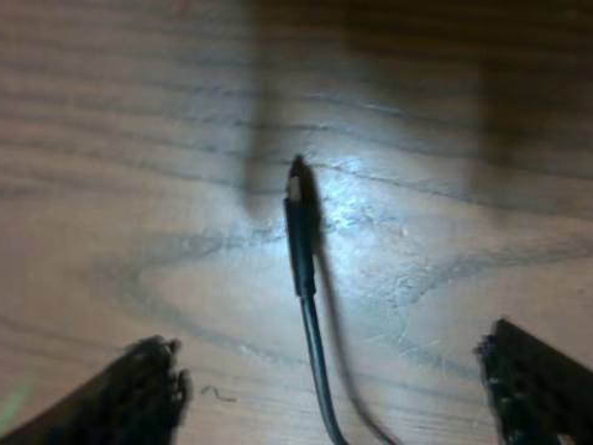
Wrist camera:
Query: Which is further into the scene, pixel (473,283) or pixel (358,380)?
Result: pixel (358,380)
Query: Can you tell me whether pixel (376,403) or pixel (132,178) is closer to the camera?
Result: pixel (132,178)
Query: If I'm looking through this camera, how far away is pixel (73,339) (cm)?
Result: 17.5
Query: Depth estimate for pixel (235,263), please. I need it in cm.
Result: 14.1
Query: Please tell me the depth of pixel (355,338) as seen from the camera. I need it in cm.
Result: 14.9
